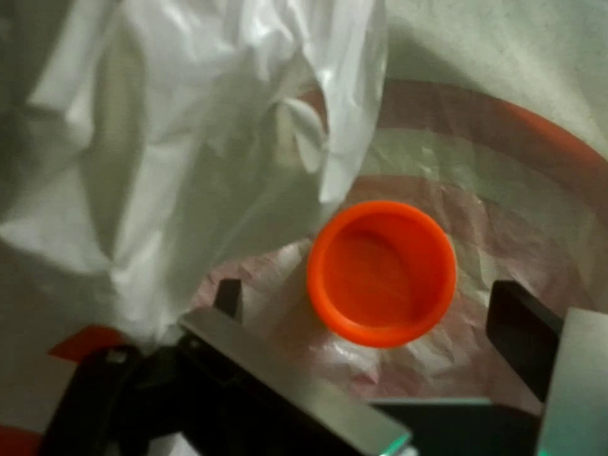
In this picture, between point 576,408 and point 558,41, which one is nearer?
point 576,408

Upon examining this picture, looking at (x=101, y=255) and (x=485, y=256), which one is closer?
(x=101, y=255)

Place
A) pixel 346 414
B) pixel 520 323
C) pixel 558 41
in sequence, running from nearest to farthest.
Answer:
1. pixel 346 414
2. pixel 520 323
3. pixel 558 41

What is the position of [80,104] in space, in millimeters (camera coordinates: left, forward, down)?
(43, 89, -24)

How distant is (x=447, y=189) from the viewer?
21.4 cm

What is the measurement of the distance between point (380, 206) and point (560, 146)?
0.108 metres

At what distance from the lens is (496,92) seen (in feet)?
0.686

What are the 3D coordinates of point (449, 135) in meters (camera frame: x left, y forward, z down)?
(-0.065, 0.213, -0.041)

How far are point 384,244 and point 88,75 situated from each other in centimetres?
11.0

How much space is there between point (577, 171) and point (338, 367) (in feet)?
0.459

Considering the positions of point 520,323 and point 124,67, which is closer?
point 124,67

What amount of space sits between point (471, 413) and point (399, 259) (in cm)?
7.7

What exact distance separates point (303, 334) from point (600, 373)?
130mm

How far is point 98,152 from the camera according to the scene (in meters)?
0.093

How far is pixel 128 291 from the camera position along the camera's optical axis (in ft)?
0.328

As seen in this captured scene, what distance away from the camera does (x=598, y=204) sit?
0.716 feet

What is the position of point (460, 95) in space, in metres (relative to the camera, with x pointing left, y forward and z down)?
(-0.069, 0.211, -0.059)

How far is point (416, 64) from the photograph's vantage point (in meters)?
0.209

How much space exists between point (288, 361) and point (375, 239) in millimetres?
77

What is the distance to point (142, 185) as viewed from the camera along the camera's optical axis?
0.312 feet

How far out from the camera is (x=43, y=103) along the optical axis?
8.5 centimetres

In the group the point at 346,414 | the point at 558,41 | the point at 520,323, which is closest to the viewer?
the point at 346,414

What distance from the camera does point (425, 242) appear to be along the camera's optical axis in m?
0.162
